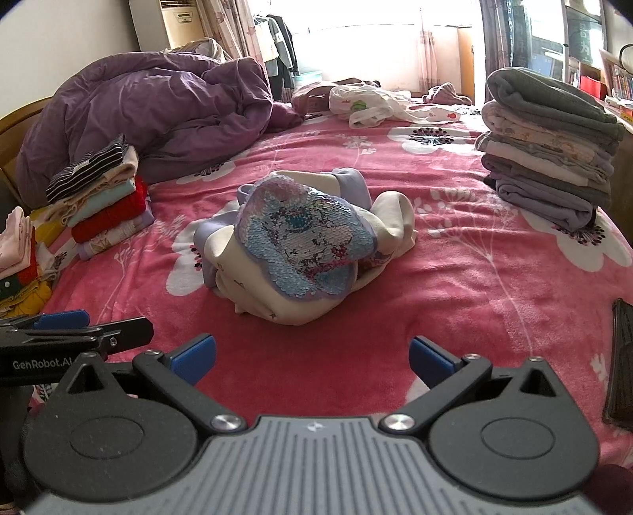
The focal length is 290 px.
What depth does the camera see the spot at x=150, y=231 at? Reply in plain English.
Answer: Roughly 21.6 in from the viewpoint.
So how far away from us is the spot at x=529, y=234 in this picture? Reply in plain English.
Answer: 13.7 in from the camera.
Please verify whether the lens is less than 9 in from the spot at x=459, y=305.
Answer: no
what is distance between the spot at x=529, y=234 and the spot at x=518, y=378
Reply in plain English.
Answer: That's roughly 15.4 in.
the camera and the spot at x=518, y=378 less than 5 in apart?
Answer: yes
